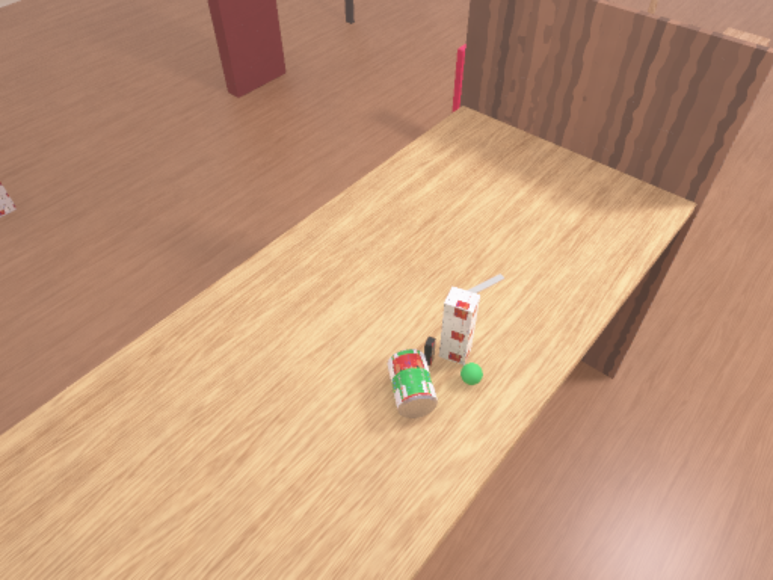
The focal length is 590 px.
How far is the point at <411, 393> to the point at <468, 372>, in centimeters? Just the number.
13
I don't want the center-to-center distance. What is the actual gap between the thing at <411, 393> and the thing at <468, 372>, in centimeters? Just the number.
6
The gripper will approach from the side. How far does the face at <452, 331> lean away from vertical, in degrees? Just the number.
0
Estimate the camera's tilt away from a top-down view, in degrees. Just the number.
42
